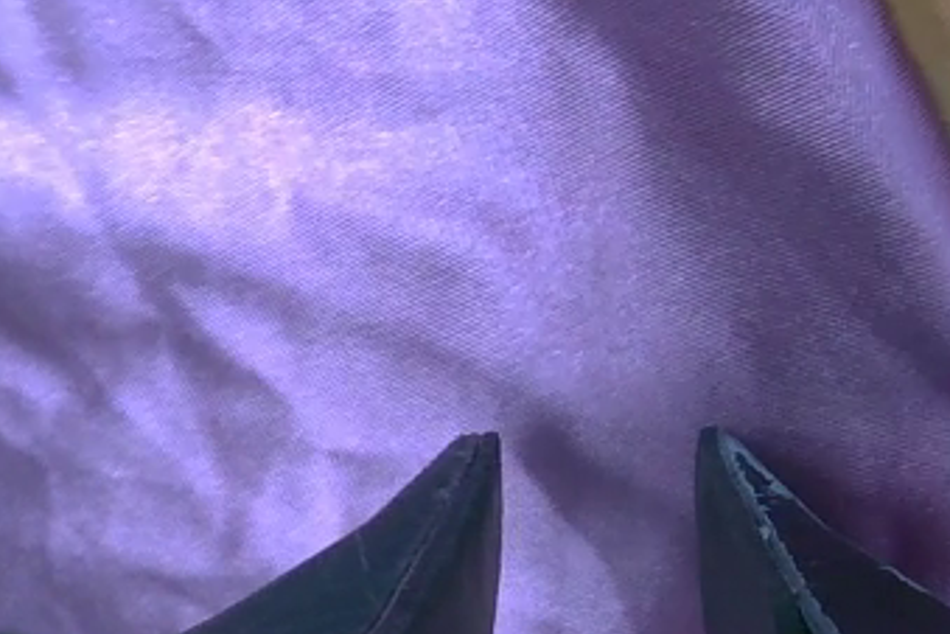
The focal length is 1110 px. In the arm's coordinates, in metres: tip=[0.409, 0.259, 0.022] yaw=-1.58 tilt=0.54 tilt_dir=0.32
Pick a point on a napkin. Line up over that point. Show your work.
Napkin: at (248, 110)
Spot straight below the gripper: (609, 423)
Gap right in the image ≈ -0.050 m
Gap up in the image ≈ 0.044 m
Image right, in the arm's axes = (cos(yaw), sin(yaw)) = (cos(-1.58), sin(-1.58)) = (-0.009, -1.000)
Image up, in the arm's axes = (-sin(yaw), cos(yaw)) = (1.000, -0.009)
Move = gap right · image right + gap up · image up = -0.050 · (-0.009, -1.000) + 0.044 · (1.000, -0.009) = (0.044, 0.050) m
Target = tip + move = (0.409, 0.259) + (0.044, 0.050) = (0.453, 0.309) m
Length of the move = √(0.044² + 0.050²) = 0.067 m
Already lined up (within 0.02 m)? 0.067 ≥ 0.02, so no
